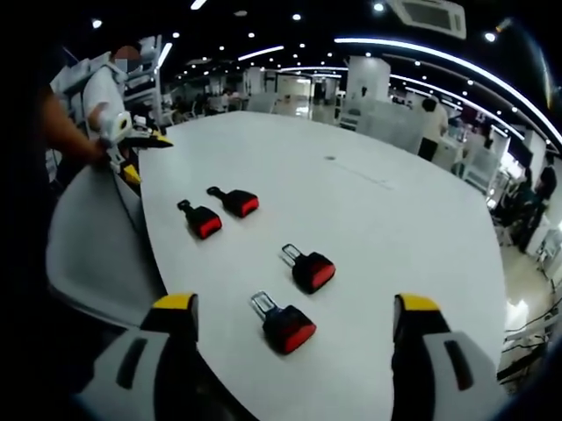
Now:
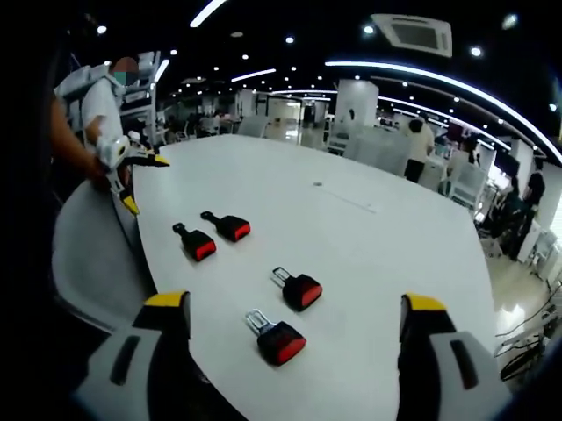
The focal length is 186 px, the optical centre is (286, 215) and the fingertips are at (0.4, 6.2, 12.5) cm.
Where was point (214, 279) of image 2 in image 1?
[220, 258]
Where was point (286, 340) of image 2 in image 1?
[295, 327]
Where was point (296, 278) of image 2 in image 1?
[307, 256]
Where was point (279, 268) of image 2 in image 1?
[289, 245]
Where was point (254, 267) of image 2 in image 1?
[262, 244]
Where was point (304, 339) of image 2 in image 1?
[314, 326]
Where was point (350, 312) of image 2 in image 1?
[364, 295]
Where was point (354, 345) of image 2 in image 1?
[367, 332]
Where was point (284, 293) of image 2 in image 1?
[294, 273]
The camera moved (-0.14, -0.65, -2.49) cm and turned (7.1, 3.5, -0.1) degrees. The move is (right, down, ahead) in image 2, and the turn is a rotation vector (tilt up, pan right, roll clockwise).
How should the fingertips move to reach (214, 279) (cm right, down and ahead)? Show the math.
Match in image 1: (220, 258)
Lens distortion: too large to triangulate
Depth by eye ≈ 29.0 cm
Right of the camera ≈ -12.4 cm
Down from the camera ≈ 11.1 cm
Offset = (right, down, depth) − fingertips = (-12.4, 11.1, 29.0) − (0.4, 6.2, 12.5) = (-12.8, 4.9, 16.5) cm
Between the fingers? no
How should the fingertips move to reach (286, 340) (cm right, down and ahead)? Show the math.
Match in image 1: (295, 327)
Lens distortion: too large to triangulate
Depth by eye ≈ 18.9 cm
Right of the camera ≈ 0.0 cm
Down from the camera ≈ 15.2 cm
Offset = (right, down, depth) − fingertips = (0.0, 15.2, 18.9) − (0.4, 6.2, 12.5) = (-0.4, 9.0, 6.4) cm
Between the fingers? no
